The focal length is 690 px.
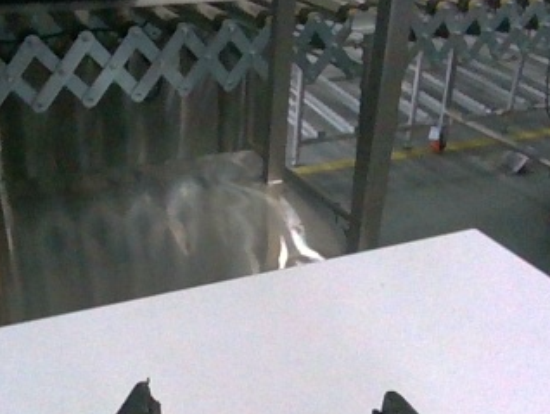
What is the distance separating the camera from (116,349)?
0.574m

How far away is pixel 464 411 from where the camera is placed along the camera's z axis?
0.541m

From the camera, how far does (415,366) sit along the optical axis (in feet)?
1.921

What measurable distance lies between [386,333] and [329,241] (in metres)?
0.661

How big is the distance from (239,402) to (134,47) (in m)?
1.132

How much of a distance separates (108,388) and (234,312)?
0.493ft

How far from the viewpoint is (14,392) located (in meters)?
0.511

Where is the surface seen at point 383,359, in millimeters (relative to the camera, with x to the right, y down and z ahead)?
(89, 129, 589)

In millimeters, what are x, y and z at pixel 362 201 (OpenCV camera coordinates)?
(137, -6, 1142)

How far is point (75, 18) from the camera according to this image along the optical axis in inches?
60.10

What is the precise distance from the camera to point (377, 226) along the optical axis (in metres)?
1.171

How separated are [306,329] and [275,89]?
862 mm

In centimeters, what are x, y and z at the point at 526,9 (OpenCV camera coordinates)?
(67.8, -53.4, 201.0)

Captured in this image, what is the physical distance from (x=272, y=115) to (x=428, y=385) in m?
0.938

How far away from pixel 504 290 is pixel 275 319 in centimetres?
23.5

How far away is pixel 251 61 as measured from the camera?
164.4cm

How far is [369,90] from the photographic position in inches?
43.06

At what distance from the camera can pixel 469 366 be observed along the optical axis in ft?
1.938
